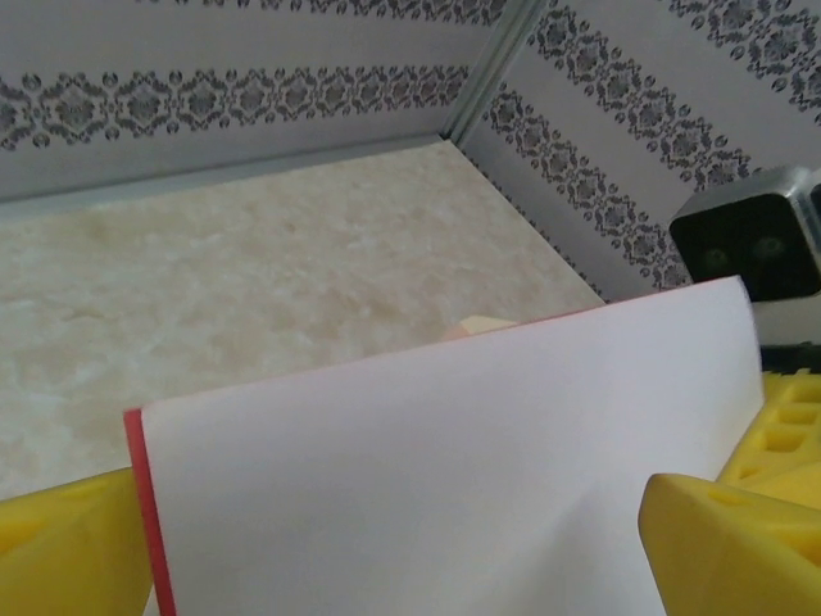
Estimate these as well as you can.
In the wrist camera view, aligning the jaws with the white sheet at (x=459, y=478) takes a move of 0.010 meters right and 0.005 meters up.
